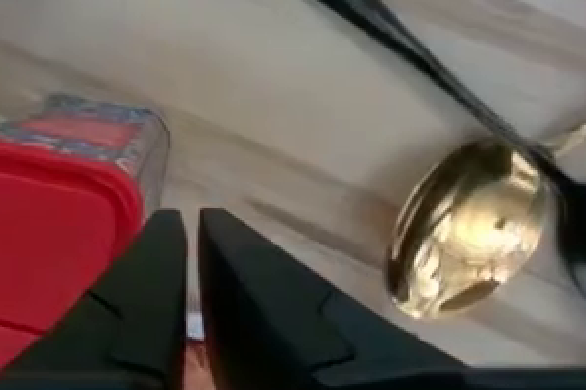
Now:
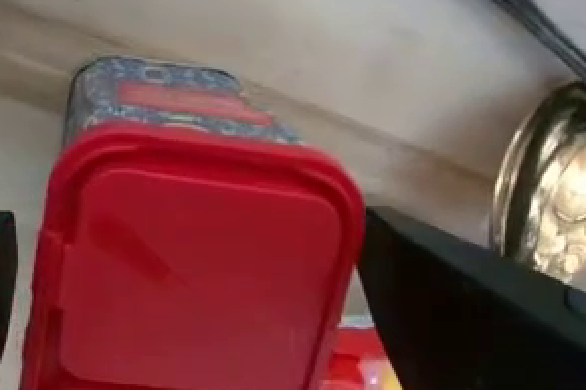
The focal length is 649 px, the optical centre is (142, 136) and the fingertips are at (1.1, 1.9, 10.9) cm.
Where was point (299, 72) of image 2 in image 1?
[249, 116]
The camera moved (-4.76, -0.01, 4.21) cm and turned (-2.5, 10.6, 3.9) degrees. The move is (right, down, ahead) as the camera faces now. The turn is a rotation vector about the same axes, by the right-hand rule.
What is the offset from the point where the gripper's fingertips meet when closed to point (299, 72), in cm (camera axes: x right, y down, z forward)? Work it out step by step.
Same point in image 1: (249, 116)
Lens distortion: small
Without the rotation = (249, 116) rotated by (2.5, -10.6, -3.9) degrees = (126, 85)
Parallax in x = 126 − 299 = -173 px
Pixels from centre = 126 − 142 = -16 px
Depth = (focal length × move right − pixels from centre × move ahead) ÷ parallax = (649 × (-4.76) − (-16) × 4.21) ÷ (-173) = (-3089.24 − (-67.36)) ÷ (-173) = -3021.88 ÷ (-173) = 17.5 cm
Right of the camera = (x − centre x) × depth ÷ focal length = (299 − 142) × 17.5 ÷ 649 = 4.2 cm
Down from the camera = (y − centre y) × depth ÷ focal length = (72 − 136) × 17.5 ÷ 649 = -1.7 cm
Offset = (right, down, depth) − fingertips = (4.2, -1.7, 17.5) − (1.1, 1.9, 10.9) = (3.1, -3.6, 6.6) cm
Between the fingers? no
